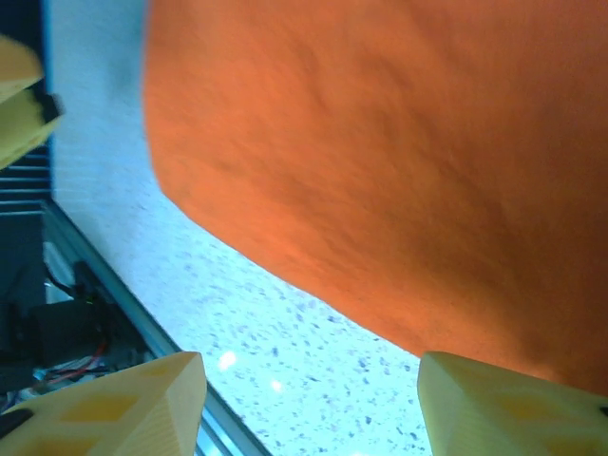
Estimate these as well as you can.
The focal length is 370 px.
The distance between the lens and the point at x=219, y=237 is 206 millimetres.
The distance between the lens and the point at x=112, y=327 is 372 millimetres.
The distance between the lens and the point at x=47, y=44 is 496 millimetres.
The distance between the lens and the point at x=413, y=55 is 124 millimetres.
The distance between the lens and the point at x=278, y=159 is 166 millimetres.
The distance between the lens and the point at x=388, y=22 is 127 millimetres.
